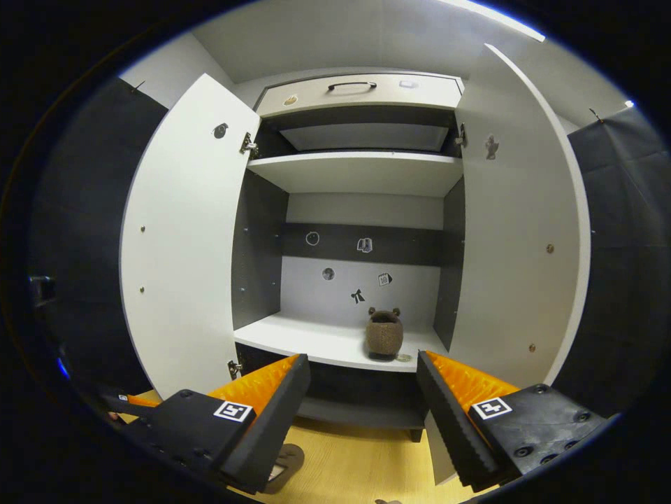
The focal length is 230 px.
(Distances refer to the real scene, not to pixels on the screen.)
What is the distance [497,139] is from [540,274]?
20.9cm

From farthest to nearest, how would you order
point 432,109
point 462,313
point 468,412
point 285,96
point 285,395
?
point 285,96 > point 432,109 > point 462,313 > point 285,395 > point 468,412

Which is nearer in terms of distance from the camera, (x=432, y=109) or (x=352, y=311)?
(x=432, y=109)

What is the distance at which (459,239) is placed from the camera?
1.424 ft

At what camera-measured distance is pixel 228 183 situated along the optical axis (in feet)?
1.354

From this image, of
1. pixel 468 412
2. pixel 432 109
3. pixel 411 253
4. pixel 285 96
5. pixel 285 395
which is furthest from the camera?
pixel 411 253

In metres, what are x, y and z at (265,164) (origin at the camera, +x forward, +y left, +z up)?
(0.458, 0.166, 0.227)

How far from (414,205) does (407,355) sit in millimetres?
483

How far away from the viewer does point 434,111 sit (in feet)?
1.234

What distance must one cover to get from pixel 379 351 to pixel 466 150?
48.0cm

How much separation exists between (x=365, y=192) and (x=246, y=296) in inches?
18.75

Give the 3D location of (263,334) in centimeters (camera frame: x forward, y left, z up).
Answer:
(48.4, 18.0, -22.3)

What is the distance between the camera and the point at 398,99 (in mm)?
372

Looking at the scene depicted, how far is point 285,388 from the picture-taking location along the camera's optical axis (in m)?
0.099

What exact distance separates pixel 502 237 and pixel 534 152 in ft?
0.416

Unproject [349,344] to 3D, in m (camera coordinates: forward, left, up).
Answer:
(0.479, -0.029, -0.244)

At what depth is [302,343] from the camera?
1.532 ft

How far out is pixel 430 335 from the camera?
0.531 meters

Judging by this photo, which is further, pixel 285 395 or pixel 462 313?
pixel 462 313

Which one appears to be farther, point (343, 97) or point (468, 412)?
point (343, 97)

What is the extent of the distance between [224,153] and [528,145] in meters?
0.502

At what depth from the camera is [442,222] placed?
613 millimetres

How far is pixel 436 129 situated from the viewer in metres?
0.459
